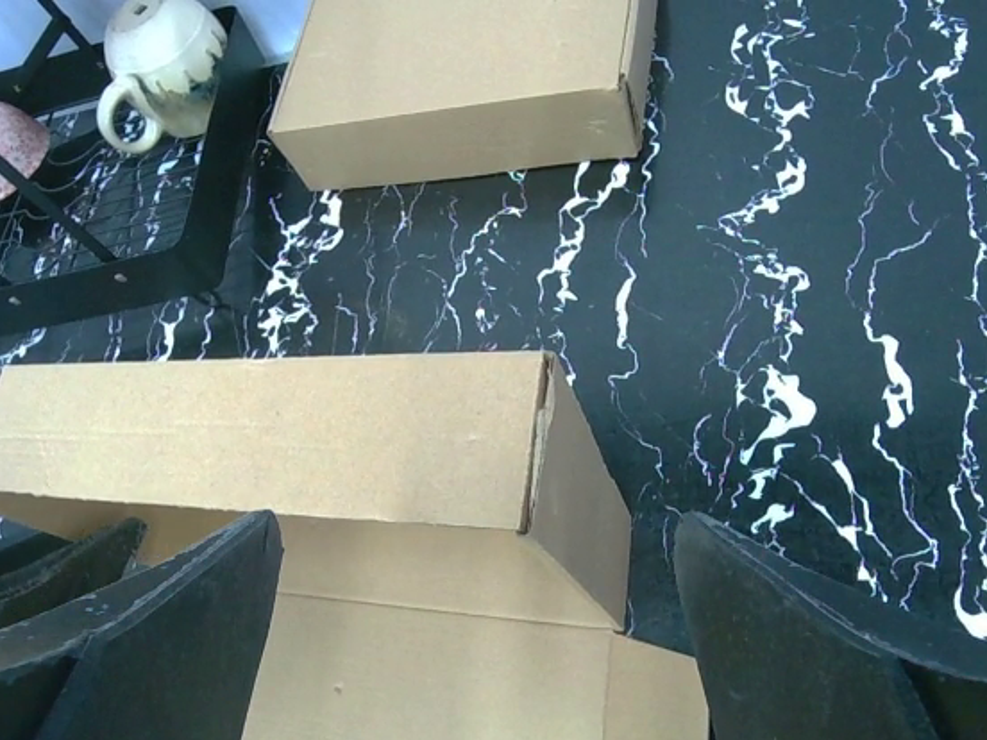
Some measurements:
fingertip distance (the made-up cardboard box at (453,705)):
25.3 cm.
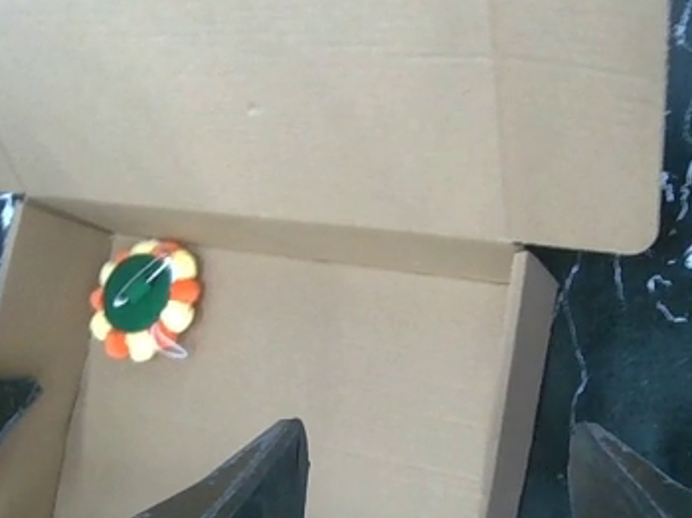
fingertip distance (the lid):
16.1 cm.
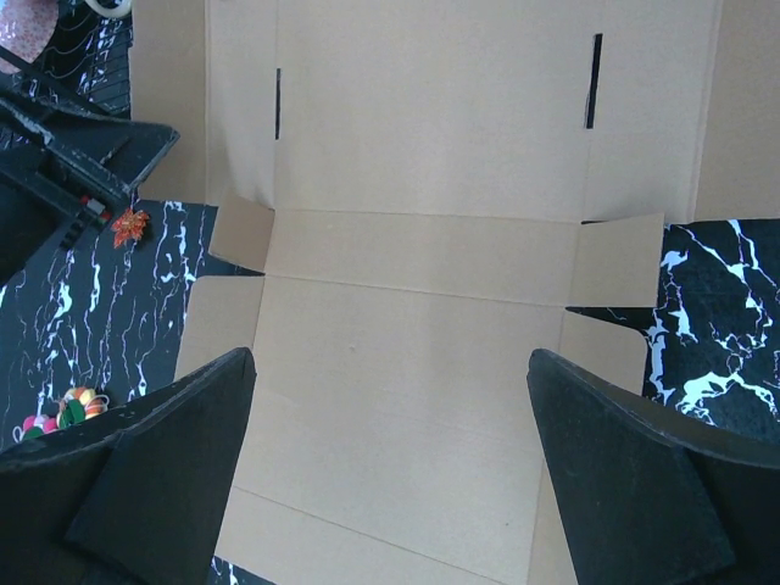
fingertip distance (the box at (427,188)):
24.5 cm.
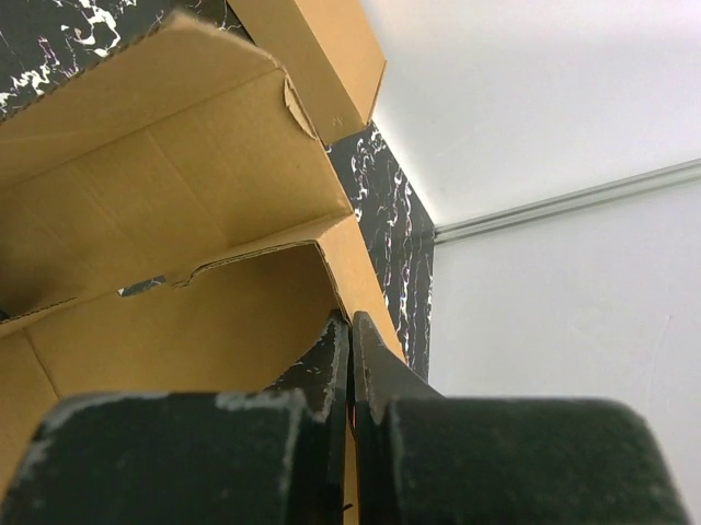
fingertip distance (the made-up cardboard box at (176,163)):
9.1 cm.
